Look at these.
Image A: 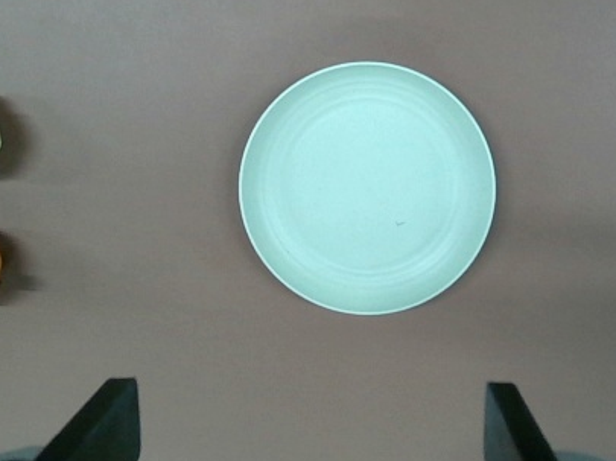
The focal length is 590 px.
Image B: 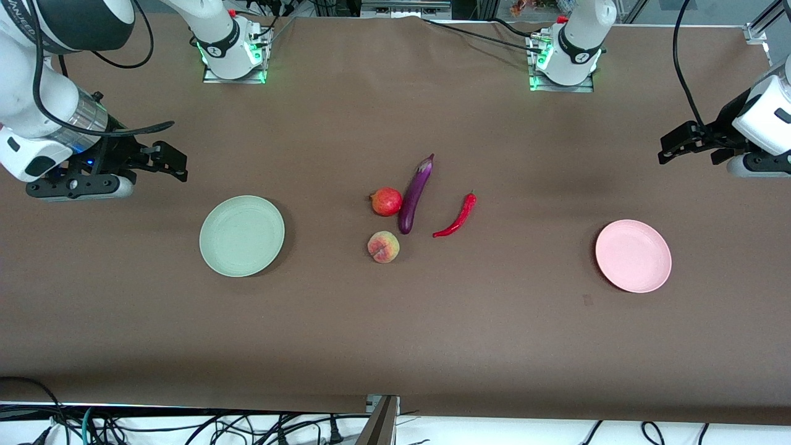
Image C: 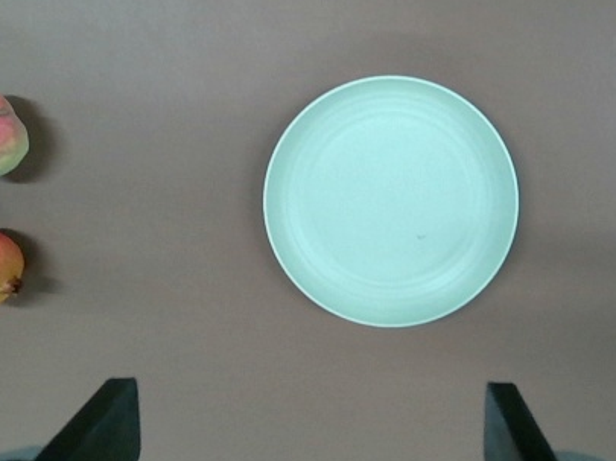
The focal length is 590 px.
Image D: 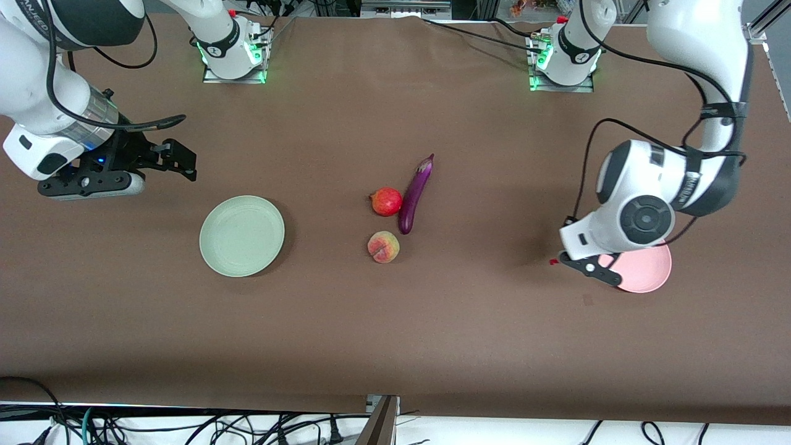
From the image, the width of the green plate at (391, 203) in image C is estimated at 22.9 cm.
